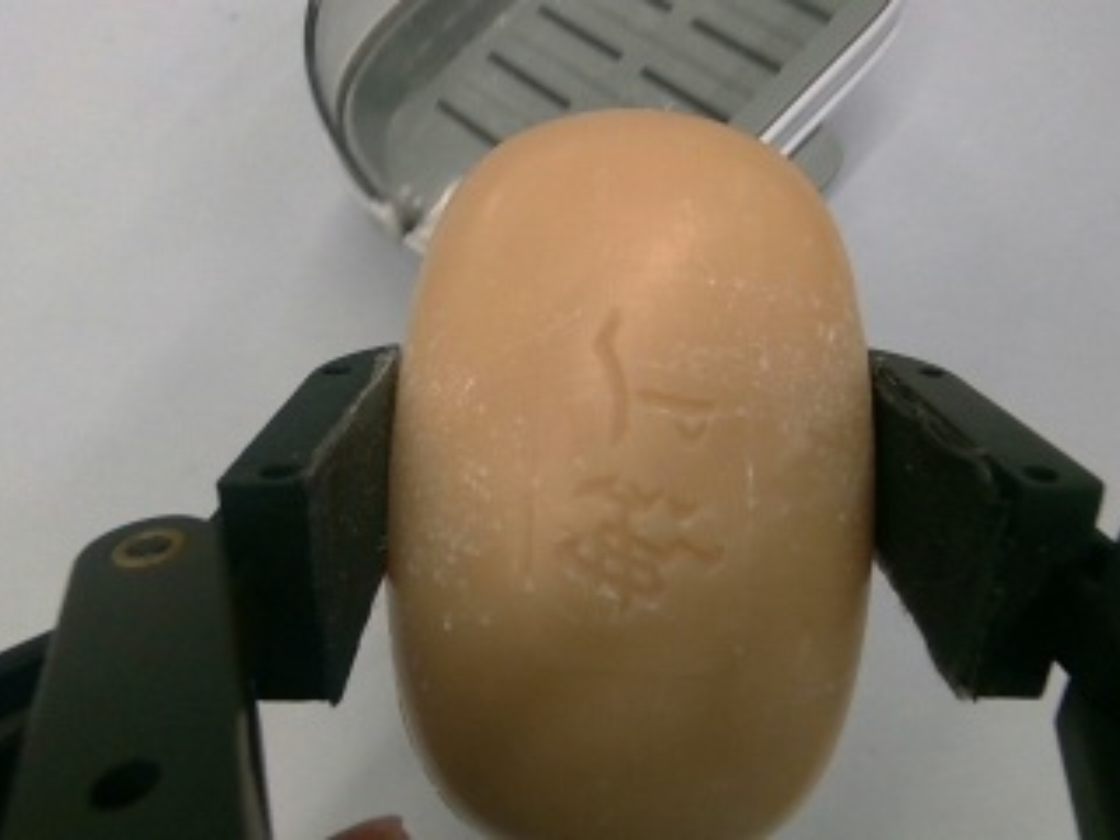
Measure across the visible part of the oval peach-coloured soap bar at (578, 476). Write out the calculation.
Actual size ≈ 5.4 cm
Endpoints: (393, 476), (869, 476)
Apparent size = 869 − 393 = 476 px
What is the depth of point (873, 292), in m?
0.193
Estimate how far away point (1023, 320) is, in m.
0.192
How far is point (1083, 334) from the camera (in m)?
0.192
